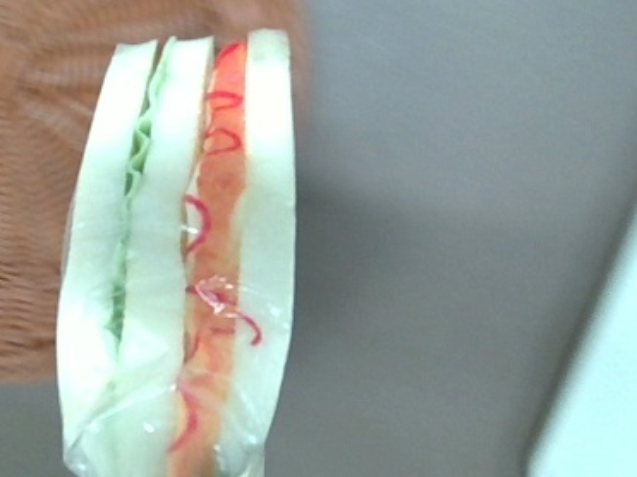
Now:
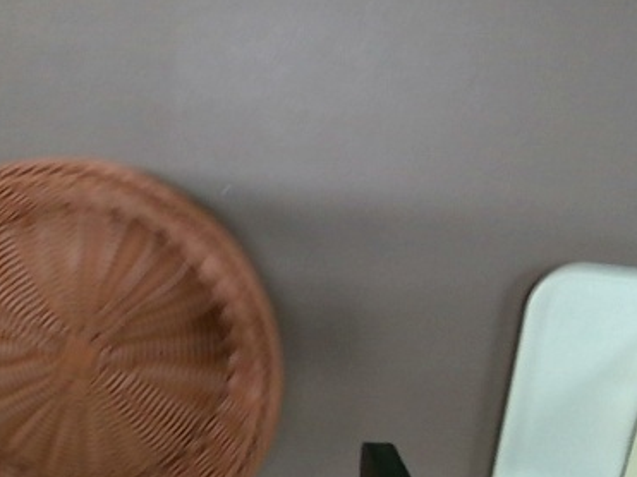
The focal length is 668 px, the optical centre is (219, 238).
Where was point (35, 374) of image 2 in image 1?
out of view
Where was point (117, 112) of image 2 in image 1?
out of view
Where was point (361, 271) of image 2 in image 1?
[446, 1]
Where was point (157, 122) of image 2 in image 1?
out of view
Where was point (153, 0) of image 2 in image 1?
out of view
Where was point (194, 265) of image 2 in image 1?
out of view
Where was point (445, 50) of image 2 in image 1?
out of view
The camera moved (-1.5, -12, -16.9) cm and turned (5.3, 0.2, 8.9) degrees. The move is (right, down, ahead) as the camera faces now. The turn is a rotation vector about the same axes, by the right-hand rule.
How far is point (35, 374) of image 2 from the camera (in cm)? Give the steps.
Same point in image 1: out of view, so can't triangulate
Depth ≈ 50.8 cm
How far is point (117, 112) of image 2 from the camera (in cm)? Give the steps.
Same point in image 1: out of view, so can't triangulate
Depth ≈ 47.9 cm
